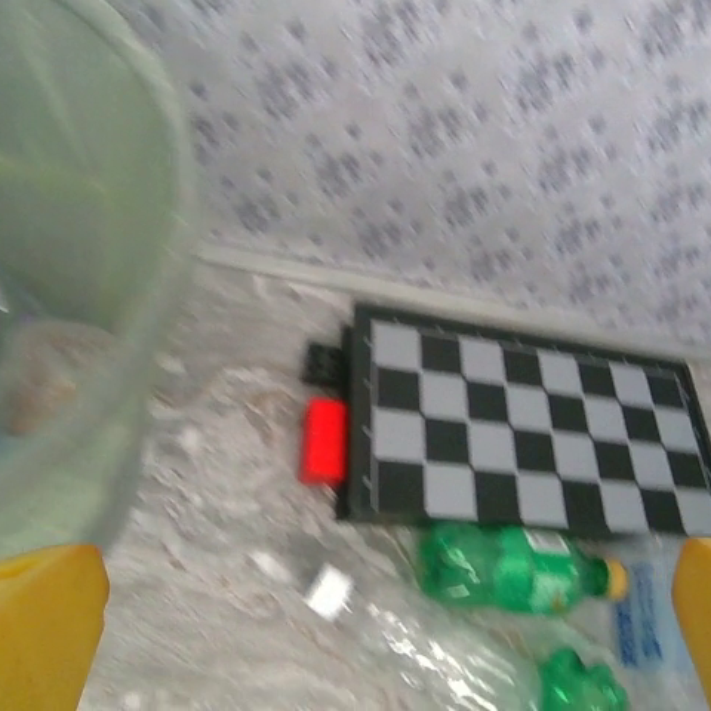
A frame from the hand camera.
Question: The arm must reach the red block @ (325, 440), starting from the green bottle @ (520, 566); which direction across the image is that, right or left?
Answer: Left.

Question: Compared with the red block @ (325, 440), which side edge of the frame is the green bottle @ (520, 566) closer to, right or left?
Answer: Right.

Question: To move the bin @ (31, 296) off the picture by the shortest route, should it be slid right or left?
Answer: Left.

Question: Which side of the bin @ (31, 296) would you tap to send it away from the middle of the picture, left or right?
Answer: Right.

